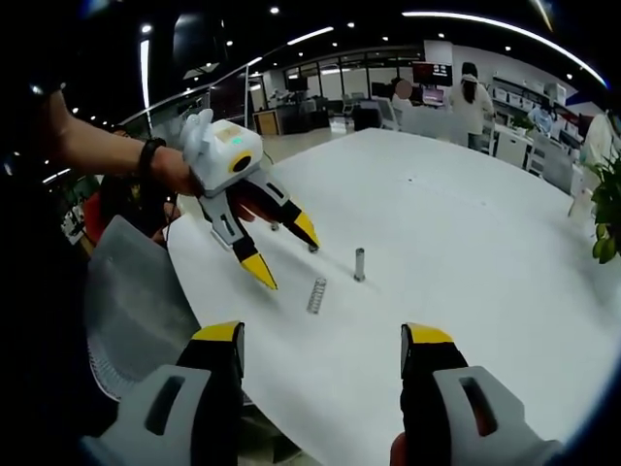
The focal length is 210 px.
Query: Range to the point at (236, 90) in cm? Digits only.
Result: 49.8
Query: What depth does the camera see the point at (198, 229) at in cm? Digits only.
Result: 47.1
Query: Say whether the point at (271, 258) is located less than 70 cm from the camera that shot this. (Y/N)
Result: Y
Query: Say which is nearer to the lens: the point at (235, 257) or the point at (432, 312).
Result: point at (432, 312)
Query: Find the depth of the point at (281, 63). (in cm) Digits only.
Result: 437.1
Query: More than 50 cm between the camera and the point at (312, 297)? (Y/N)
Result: N
